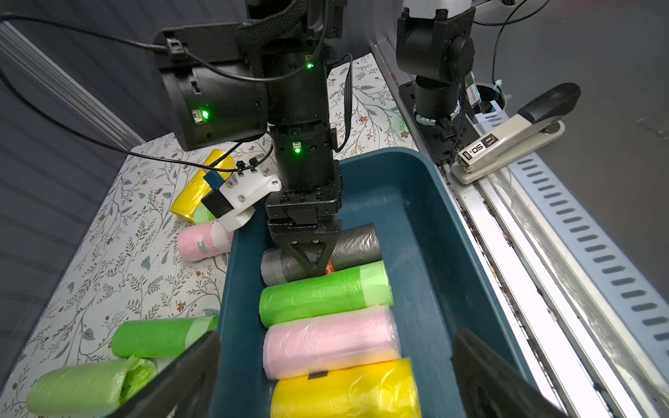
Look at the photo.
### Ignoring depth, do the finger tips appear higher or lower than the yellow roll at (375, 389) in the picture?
Higher

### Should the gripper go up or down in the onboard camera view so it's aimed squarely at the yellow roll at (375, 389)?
Down

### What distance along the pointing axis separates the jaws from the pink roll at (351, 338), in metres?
0.075 m

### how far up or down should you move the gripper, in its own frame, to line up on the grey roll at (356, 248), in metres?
Down by 0.072 m

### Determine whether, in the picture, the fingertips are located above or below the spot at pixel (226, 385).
Above

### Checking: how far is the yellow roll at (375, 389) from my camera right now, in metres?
0.189 m

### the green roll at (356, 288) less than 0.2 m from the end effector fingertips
Yes

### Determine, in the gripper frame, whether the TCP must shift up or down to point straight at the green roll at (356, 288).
Down

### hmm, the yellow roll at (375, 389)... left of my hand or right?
Right

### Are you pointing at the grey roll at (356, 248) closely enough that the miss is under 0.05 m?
No

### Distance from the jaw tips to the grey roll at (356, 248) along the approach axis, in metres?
0.157 m

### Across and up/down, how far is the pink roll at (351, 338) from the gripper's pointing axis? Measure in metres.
Right by 0.015 m, then down by 0.103 m

